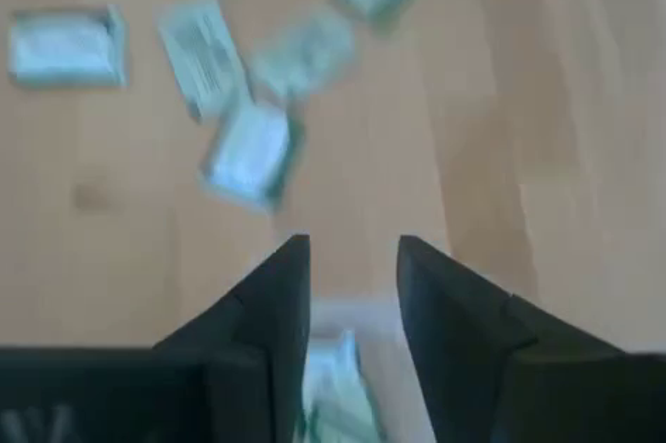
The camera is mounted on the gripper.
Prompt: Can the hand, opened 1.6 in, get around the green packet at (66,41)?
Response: Nope.

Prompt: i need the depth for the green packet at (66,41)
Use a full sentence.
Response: The image puts the green packet at (66,41) at a depth of 9.1 in.

